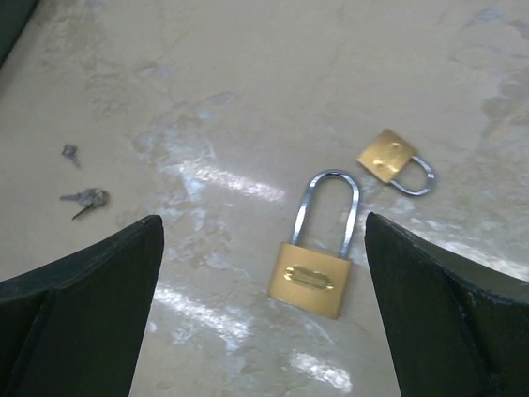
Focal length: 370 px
With a barrier placed midway between the larger padlock at (309, 279) and the key at (69, 150), which side of it in the image, right or left, would the arm reach to grab the key at (69, 150)?
Left.
Would the test x < width / 2 evaluate to true for the key at (69, 150)?
Yes.
Sweeping your eyes across from the right edge, would the smaller padlock at (388, 153) be seen after or before the midpoint?
Before.
If you push the smaller padlock at (388, 153) sideways from its right side, as seen from the camera, does it move toward the gripper or away from the gripper?
Toward the gripper.
